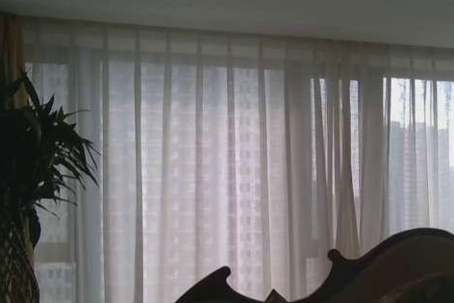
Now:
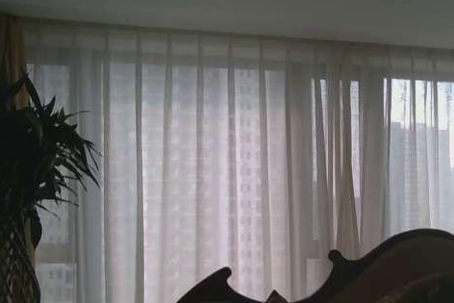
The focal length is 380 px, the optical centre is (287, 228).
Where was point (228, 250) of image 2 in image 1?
[227, 249]
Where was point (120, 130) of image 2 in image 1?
[119, 129]
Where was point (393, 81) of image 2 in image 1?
[393, 80]
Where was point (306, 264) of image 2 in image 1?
[305, 263]
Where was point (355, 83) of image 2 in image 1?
[354, 82]
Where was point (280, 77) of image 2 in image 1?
[279, 76]
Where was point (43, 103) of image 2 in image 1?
[42, 102]
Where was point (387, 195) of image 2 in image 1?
[386, 195]
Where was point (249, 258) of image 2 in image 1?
[249, 257]
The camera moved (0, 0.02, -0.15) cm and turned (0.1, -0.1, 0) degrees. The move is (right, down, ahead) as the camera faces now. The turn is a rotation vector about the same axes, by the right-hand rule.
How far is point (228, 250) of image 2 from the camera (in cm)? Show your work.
Match in image 1: (227, 249)
Lens distortion: small
With the camera's turn undone = (227, 249) rotated by (-0.1, 0.1, 0) degrees = (228, 250)
Shift in x = 228 - 228 = 0 px, too small to triangulate
Depth ≈ 243.7 cm
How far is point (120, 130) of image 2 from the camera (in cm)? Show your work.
Match in image 1: (119, 129)
Lens distortion: small
With the camera's turn undone = (119, 129) rotated by (-0.1, 0.1, 0) degrees = (120, 130)
Shift in x = 120 - 120 = 0 px, too small to triangulate
Depth ≈ 234.6 cm
